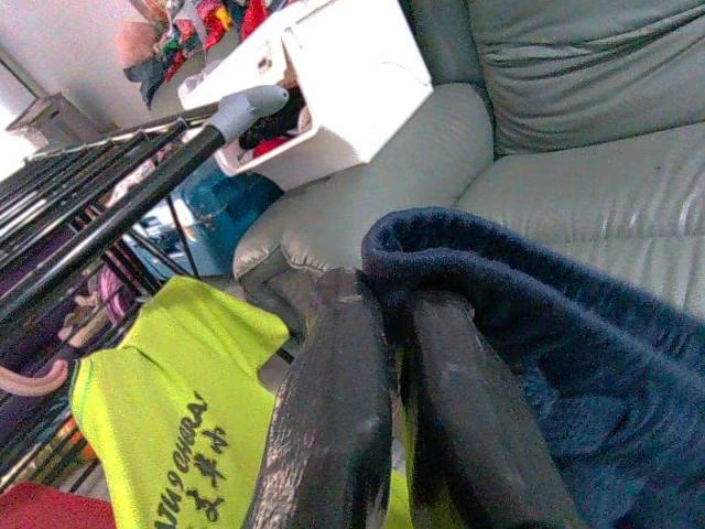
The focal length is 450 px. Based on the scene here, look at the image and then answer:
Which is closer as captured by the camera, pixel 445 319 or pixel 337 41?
pixel 445 319

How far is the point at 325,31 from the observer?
781 millimetres

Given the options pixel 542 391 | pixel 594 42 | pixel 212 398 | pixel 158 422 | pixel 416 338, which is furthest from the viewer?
pixel 594 42

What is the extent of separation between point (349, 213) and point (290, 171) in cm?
25.6

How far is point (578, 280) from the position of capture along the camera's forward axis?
0.092 metres

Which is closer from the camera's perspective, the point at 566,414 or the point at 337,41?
the point at 566,414

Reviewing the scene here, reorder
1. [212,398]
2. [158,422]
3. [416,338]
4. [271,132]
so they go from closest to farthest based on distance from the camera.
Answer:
[416,338] → [158,422] → [212,398] → [271,132]

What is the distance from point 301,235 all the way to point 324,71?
29.0cm

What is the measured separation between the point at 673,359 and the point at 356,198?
0.719 m

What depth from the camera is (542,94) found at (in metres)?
0.831

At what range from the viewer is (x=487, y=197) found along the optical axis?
32.86 inches

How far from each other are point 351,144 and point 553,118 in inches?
15.03

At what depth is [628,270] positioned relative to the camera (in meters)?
0.542

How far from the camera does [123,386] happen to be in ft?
1.027

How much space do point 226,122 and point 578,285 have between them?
308mm

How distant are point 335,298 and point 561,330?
42 mm

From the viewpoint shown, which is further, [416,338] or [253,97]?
[253,97]

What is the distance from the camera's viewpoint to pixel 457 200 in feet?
2.882

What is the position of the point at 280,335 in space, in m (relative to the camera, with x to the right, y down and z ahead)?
(-0.094, 0.088, 0.553)

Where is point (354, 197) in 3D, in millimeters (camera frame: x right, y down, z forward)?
(-4, -119, 799)

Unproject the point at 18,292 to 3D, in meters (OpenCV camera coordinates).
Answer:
(-0.196, 0.016, 0.256)

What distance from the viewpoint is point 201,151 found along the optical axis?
1.105 feet

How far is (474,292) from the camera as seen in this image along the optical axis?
0.266ft
